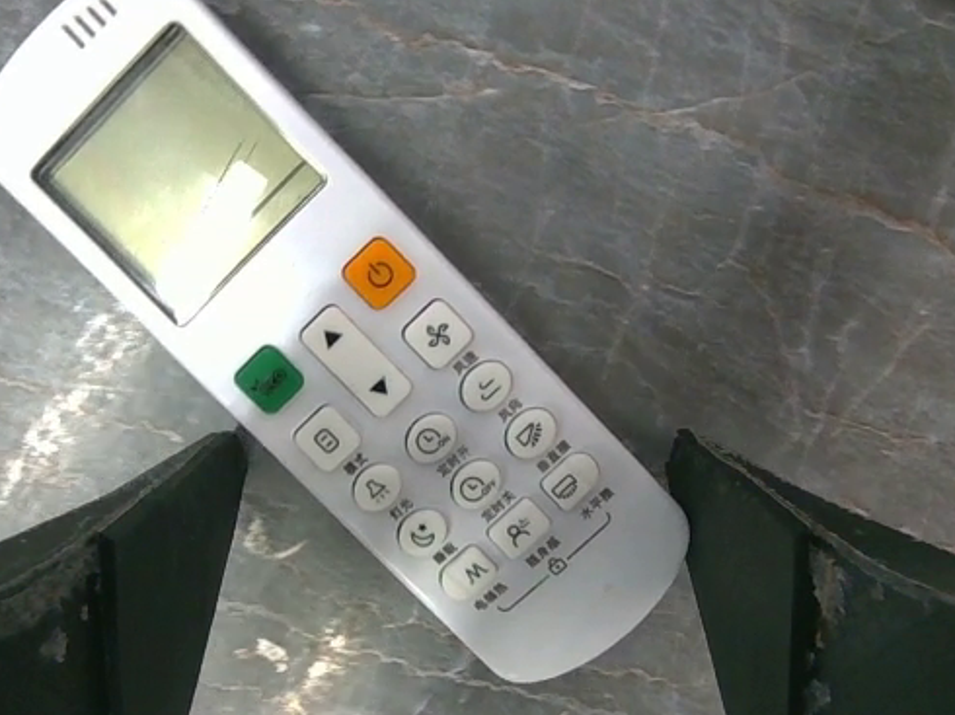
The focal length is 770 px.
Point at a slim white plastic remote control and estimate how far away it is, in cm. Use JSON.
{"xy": [129, 123], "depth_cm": 12.7}
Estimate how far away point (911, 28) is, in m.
0.145
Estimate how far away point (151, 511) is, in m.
0.106
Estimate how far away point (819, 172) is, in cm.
14.8
